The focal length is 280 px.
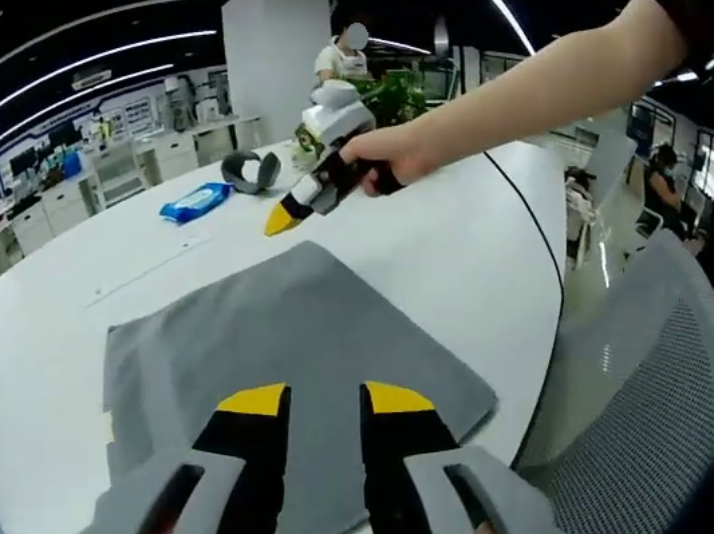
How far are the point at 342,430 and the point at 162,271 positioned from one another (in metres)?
0.396

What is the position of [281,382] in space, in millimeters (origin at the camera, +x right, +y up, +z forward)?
(-71, -113, 254)

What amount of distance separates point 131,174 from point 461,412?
2.787m

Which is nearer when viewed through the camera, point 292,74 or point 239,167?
point 239,167

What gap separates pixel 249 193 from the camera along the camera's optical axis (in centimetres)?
66.0

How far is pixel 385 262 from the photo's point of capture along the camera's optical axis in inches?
16.40

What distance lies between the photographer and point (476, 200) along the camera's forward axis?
0.611 meters

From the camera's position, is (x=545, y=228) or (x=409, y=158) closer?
(x=409, y=158)

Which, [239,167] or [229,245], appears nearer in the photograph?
[229,245]

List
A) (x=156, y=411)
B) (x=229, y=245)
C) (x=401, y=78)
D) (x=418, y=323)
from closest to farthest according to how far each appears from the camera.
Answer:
(x=156, y=411)
(x=418, y=323)
(x=229, y=245)
(x=401, y=78)

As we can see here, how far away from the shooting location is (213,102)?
283.5cm

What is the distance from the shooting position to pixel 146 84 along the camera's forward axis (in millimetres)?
3739

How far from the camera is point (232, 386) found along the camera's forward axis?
0.246 meters

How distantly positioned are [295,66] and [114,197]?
2.496 m

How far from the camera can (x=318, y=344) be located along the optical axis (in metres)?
0.295

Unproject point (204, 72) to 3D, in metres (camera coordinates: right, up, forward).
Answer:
(-3.156, 4.109, 4.292)

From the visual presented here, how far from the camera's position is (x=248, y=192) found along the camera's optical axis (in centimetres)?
66.0

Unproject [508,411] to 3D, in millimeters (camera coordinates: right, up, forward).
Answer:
(149, -141, 221)

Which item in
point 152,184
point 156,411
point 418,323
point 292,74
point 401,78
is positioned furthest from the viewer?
point 292,74

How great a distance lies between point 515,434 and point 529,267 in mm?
287

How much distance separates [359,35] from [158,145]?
198.4 centimetres

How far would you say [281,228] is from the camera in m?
0.316

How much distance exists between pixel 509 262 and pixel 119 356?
22.89 inches
